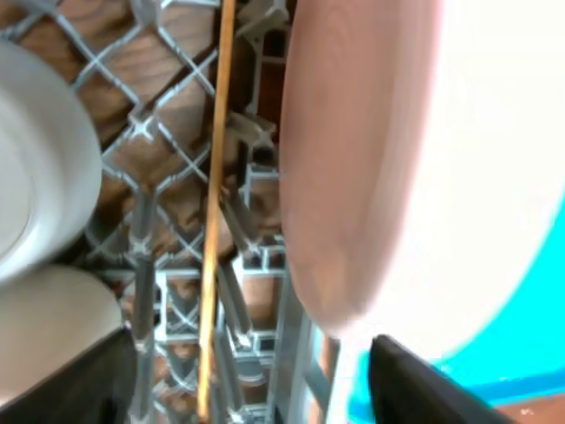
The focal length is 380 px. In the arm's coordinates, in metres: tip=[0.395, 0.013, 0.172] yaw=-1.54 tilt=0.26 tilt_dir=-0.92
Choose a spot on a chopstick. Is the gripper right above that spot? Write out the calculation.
Chopstick: at (214, 201)
Spot straight below the gripper: (198, 189)
Error right in the picture ~ 0.009 m
Error up in the picture ~ -0.004 m
Picture right, in the arm's axes = (cos(yaw), sin(yaw)) = (cos(-1.54), sin(-1.54)) = (0.031, -1.000)
Picture up, in the arm's axes = (-sin(yaw), cos(yaw)) = (1.000, 0.031)
Move = error right * picture right + error up * picture up = 0.009 * (0.031, -1.000) + (-0.004) * (1.000, 0.031) = (-0.004, -0.009) m
Goal = tip + move = (0.395, 0.013) + (-0.004, -0.009) = (0.391, 0.004) m
Length of the move = sqrt((-0.004)**2 + (-0.009)**2) = 0.010 m
Lined up (within 0.02 m)? 0.010 < 0.02, so yes
